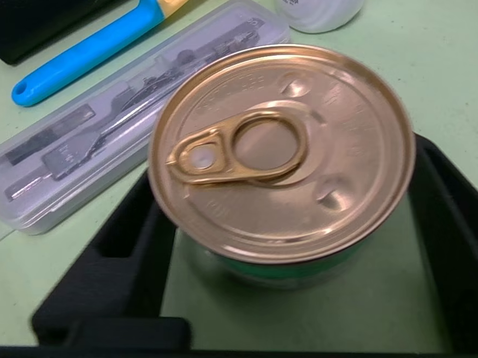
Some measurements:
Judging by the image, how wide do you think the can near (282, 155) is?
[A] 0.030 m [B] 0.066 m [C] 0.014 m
B
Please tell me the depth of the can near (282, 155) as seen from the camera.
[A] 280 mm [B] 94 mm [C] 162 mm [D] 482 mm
B
